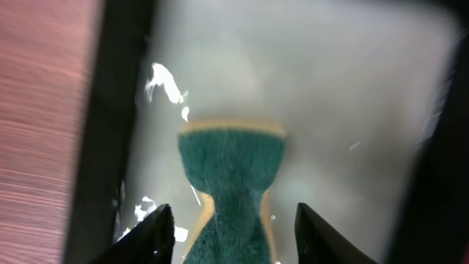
Prompt: How far forward until the jaws are level with the green-and-tan sponge?
(A) 83 millimeters (B) 42 millimeters
Response: B

Prompt: Shift needed to aim at the green-and-tan sponge, excluding any forward motion?
Response: 2 millimeters left, 6 millimeters up.

